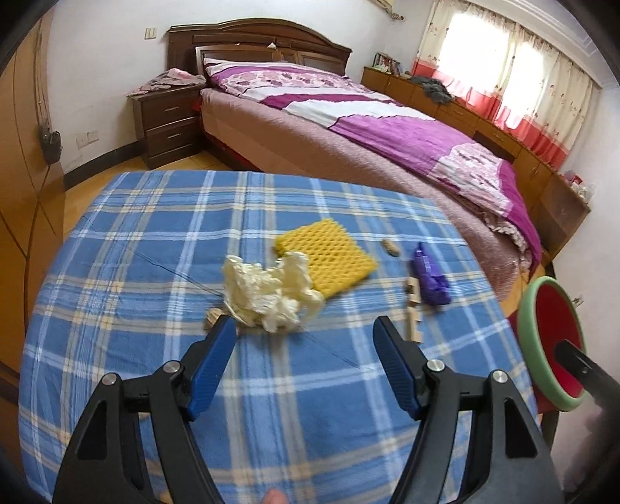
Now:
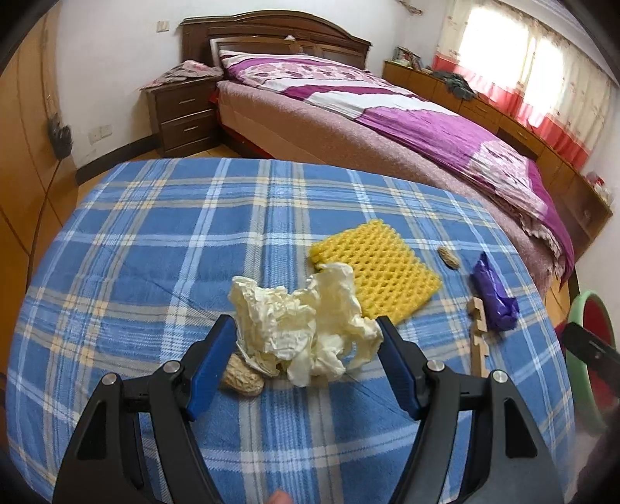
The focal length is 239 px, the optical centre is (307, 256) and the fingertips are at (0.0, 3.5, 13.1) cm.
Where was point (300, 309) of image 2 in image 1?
[272, 280]
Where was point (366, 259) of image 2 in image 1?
[316, 247]
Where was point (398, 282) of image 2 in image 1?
[340, 263]
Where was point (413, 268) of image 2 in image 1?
[353, 254]
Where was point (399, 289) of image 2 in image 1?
[340, 268]
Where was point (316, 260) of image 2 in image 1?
[278, 248]
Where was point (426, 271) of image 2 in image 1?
[364, 255]
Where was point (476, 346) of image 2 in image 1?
[409, 313]
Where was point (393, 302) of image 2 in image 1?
[334, 276]
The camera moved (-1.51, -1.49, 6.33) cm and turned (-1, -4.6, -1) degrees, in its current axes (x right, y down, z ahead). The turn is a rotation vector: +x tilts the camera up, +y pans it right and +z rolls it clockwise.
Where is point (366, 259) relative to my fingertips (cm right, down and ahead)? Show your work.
Match in image 1: (316, 247)
Lens distortion: too large to triangulate
Estimated depth ≈ 16.6 cm
Right of the camera = (x - centre x) * depth / focal length = (366 - 307) * 16.6 / 239 = 4.1 cm
Down from the camera = (y - centre y) * depth / focal length = (259 - 256) * 16.6 / 239 = 0.2 cm
From the fingertips = (right, down, depth) - fingertips = (4.1, 0.2, 16.6) - (0.0, 3.5, 13.1) = (4.1, -3.3, 3.5) cm
Between the fingers? no
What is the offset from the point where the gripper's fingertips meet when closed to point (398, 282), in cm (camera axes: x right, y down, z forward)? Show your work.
Match in image 1: (340, 263)
Lens distortion: too large to triangulate
Estimated depth ≈ 15.8 cm
Right of the camera ≈ 6.4 cm
Down from the camera ≈ 1.8 cm
From the fingertips = (right, down, depth) - fingertips = (6.4, 1.8, 15.8) - (0.0, 3.5, 13.1) = (6.4, -1.7, 2.7) cm
Between the fingers? no
